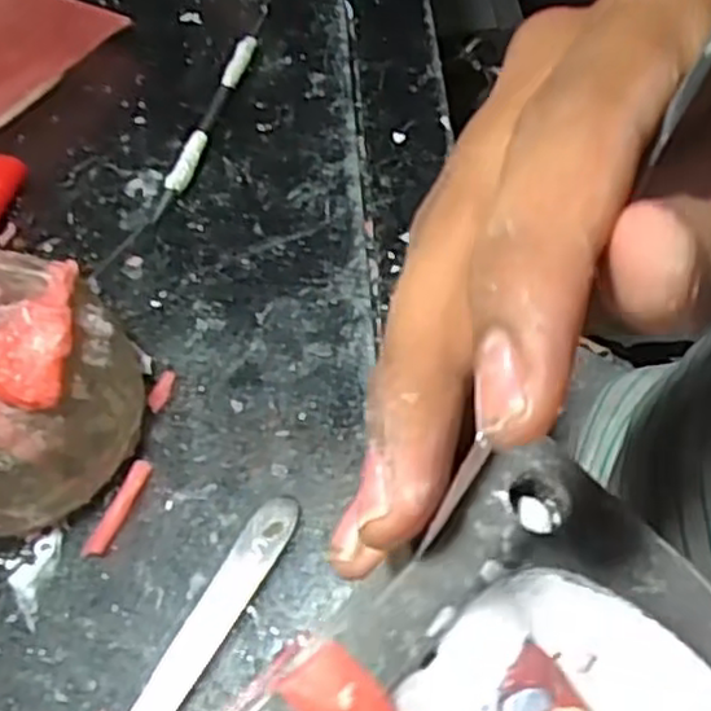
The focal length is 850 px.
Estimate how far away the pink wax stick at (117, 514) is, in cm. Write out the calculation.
Endpoints: (147, 461), (90, 557)
Actual size ~ 3.2 cm
Size in pixels = sqrt((147 - 90)**2 + (557 - 461)**2) = 112 px
Distance = focal length * actual size / size in pixels = 850 * 3.2 / 112 = 24.3 cm
